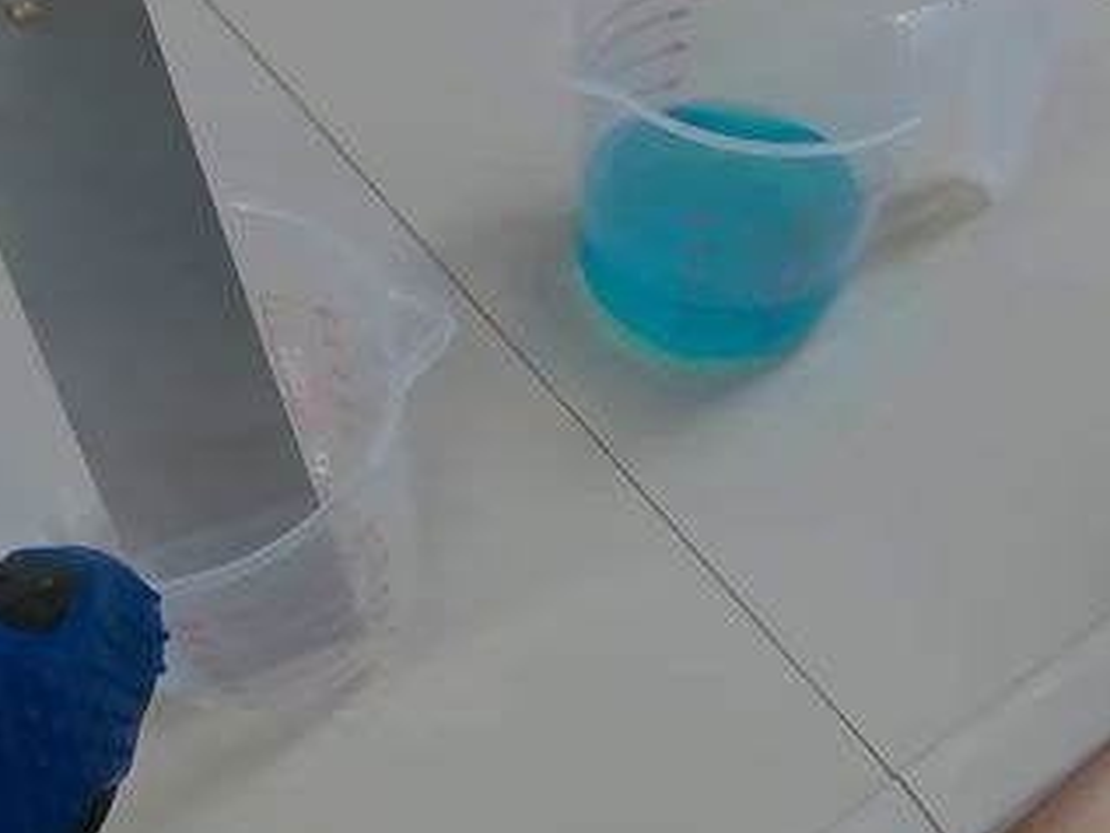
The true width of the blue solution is 7.0 cm.
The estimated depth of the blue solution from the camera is 34.0 cm.
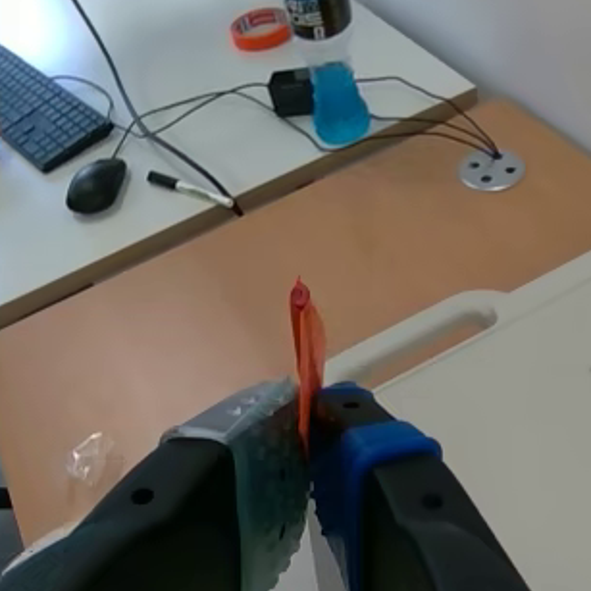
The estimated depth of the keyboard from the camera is 101.7 cm.
